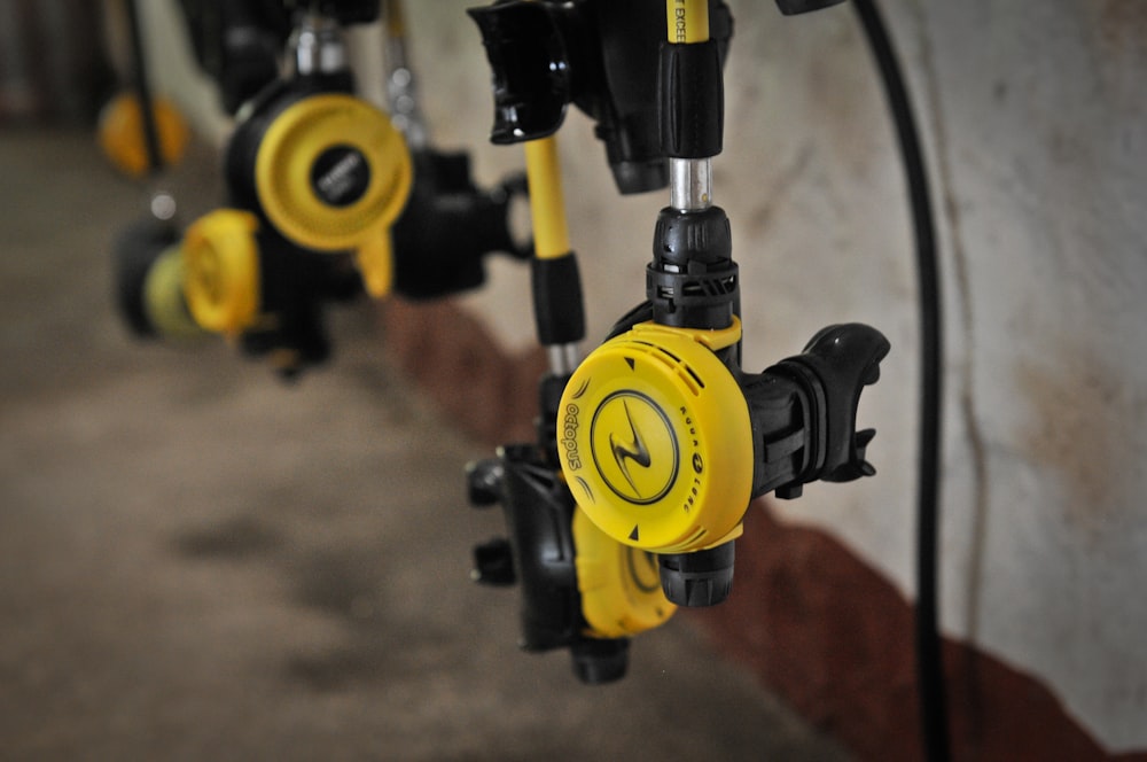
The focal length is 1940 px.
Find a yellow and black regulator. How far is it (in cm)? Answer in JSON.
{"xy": [299, 208], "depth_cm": 81.5}
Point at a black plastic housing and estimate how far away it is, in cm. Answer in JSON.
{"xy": [539, 559], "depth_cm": 72.0}
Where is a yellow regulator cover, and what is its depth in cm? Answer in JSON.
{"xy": [658, 438], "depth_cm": 58.0}
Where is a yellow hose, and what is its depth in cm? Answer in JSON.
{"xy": [546, 199], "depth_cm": 70.7}
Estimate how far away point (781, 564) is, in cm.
112.2
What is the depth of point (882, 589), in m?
1.034
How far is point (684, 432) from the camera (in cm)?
57.3
